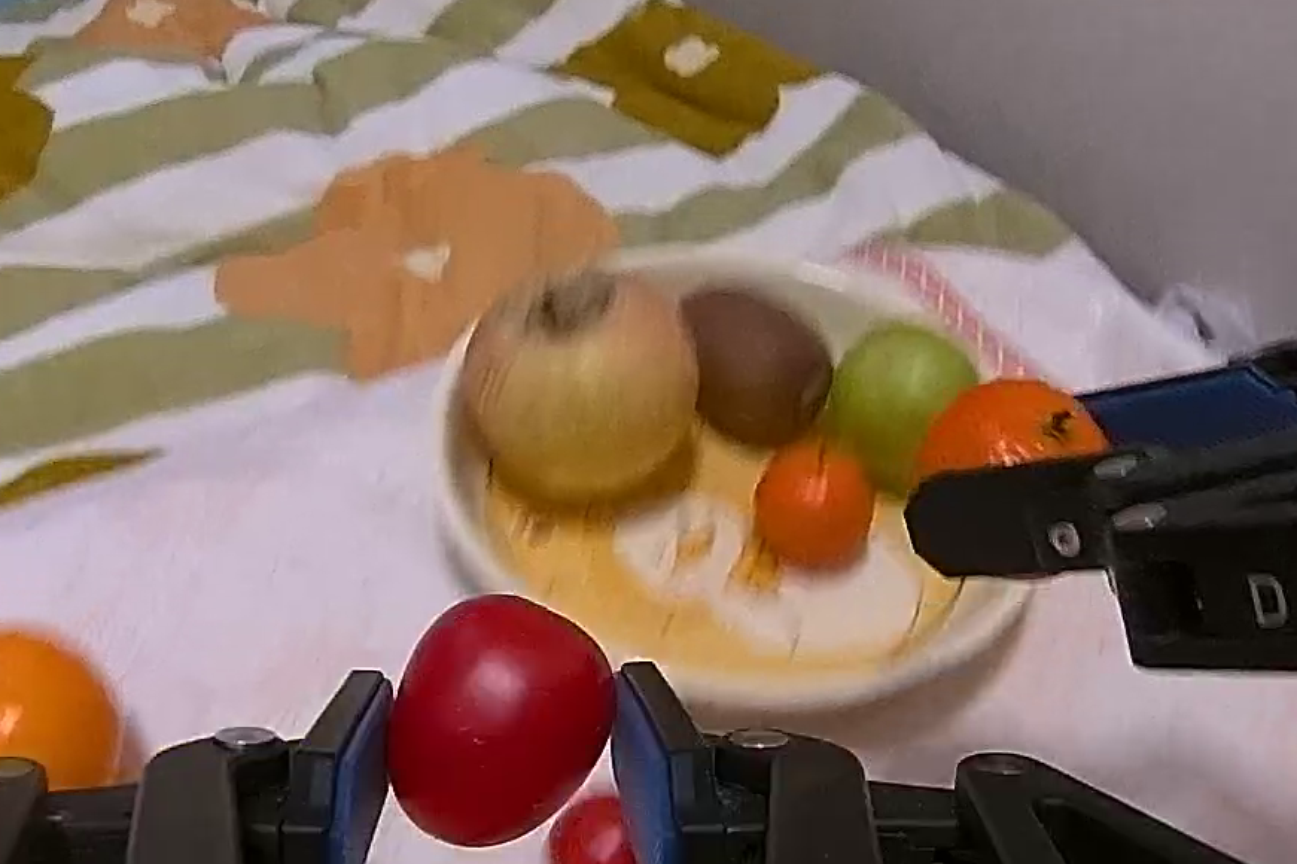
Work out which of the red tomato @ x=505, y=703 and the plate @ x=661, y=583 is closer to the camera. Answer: The red tomato.
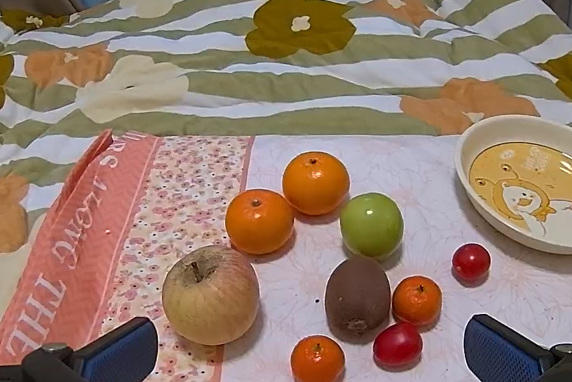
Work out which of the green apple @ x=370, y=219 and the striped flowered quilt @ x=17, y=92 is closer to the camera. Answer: The green apple.
